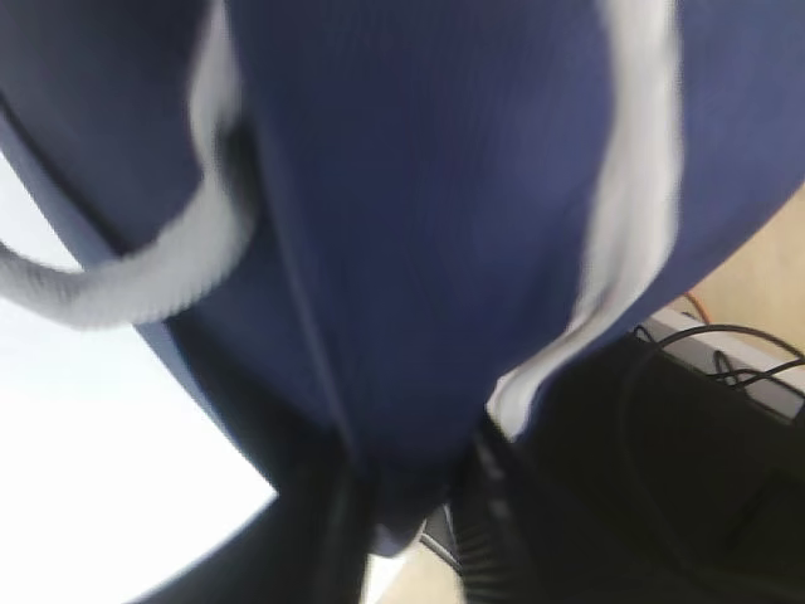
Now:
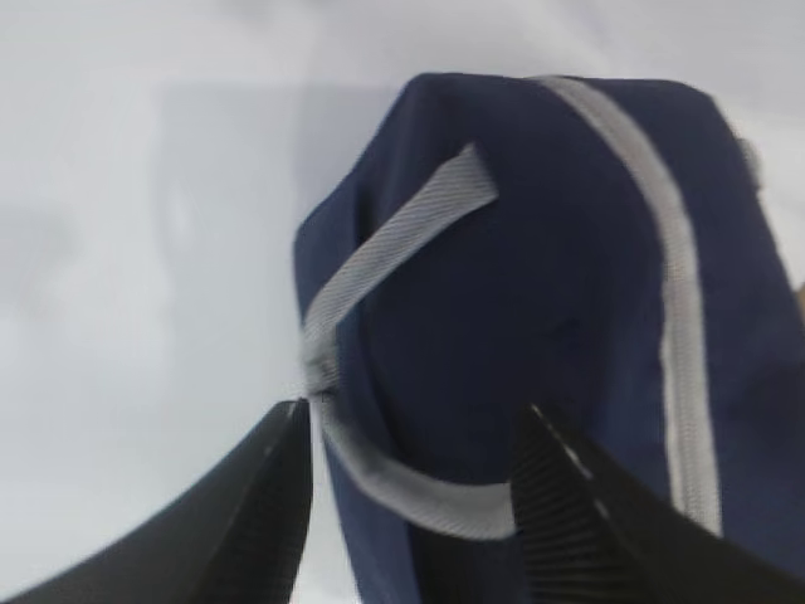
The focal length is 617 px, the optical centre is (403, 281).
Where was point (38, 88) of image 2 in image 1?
out of view
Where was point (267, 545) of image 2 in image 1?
on the gripper
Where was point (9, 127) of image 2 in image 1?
out of view
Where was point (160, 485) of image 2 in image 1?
out of view
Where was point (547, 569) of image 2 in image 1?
on the gripper
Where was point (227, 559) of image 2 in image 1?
on the gripper
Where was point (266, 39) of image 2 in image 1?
out of view
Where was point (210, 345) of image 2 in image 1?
out of view
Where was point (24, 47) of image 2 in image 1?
out of view
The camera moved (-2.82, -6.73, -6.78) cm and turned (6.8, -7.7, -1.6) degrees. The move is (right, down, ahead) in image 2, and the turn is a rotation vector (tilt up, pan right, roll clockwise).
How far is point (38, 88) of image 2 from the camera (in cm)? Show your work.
Match in image 1: out of view, so can't triangulate
Depth by eye ≈ 38.4 cm
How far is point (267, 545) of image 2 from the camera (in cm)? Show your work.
Match in image 1: it moves with the camera, so can't triangulate
Depth by eye ≈ 8.7 cm
